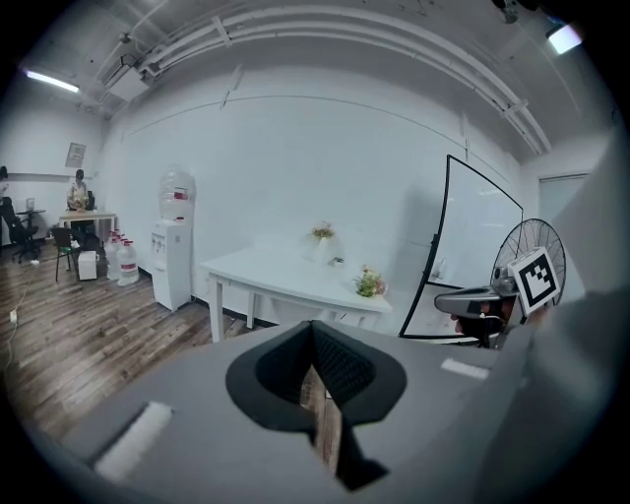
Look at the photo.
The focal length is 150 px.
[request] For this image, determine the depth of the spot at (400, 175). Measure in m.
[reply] 1.028
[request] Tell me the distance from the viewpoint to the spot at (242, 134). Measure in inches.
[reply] 41.7
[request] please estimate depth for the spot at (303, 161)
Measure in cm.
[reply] 106.4
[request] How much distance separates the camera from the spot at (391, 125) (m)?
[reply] 0.966
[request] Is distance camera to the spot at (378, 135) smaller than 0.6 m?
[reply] No.
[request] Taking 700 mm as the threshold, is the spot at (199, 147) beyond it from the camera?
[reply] Yes.
